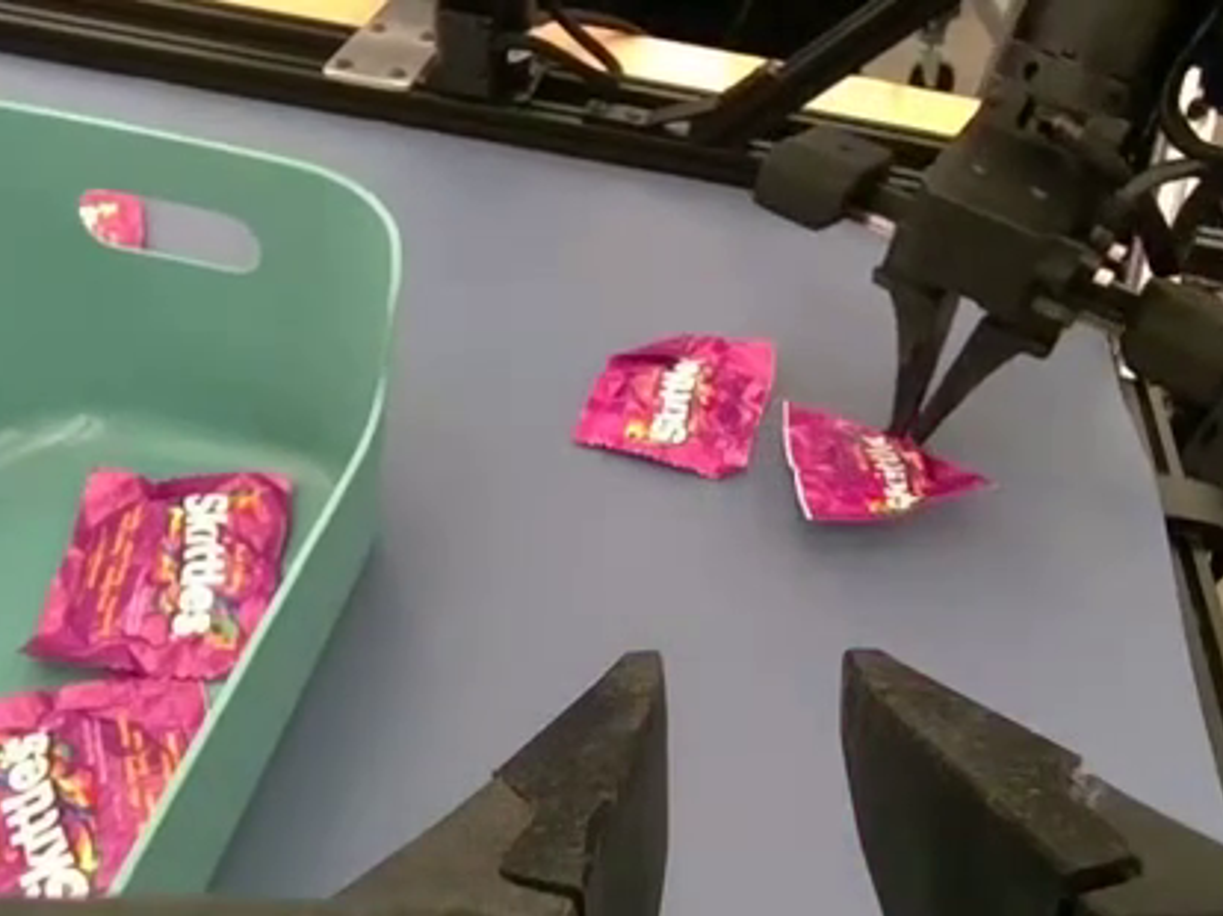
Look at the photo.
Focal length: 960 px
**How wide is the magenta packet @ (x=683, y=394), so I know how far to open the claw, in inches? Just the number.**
2.9

